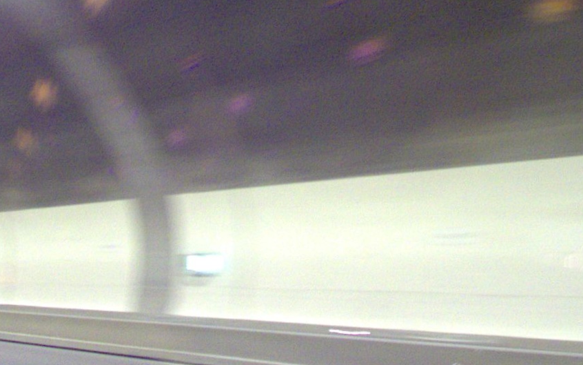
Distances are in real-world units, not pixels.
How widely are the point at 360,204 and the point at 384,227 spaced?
2.25 feet

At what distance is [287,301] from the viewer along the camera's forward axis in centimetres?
1496

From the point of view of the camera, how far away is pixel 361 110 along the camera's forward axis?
13.6 metres

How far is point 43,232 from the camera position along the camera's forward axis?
67.5 feet

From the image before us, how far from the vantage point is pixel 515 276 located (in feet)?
40.5

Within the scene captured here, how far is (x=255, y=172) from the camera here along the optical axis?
15.6 m

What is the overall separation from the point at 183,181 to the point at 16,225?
7.83 meters

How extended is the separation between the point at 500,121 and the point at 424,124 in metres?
1.34

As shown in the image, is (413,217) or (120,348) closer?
(120,348)

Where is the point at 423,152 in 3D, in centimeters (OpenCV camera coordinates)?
(242, -52, 1329)

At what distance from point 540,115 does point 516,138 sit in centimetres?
55

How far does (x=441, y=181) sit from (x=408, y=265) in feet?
5.46

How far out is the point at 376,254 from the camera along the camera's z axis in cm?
1399

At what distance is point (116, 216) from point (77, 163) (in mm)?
1859

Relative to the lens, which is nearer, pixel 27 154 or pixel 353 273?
pixel 353 273

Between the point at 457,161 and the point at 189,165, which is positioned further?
the point at 189,165

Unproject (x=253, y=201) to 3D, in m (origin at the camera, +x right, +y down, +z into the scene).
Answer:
(-0.88, 0.44, 15.77)

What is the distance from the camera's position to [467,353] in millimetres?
7131

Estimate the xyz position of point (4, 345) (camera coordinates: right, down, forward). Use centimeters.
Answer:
(-464, 255, 1054)

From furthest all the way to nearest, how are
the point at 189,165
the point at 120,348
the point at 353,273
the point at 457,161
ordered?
1. the point at 189,165
2. the point at 353,273
3. the point at 457,161
4. the point at 120,348

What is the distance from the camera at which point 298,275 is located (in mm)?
15008

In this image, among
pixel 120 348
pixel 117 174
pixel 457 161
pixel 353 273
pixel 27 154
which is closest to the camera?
pixel 120 348

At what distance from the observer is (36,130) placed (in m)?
18.9
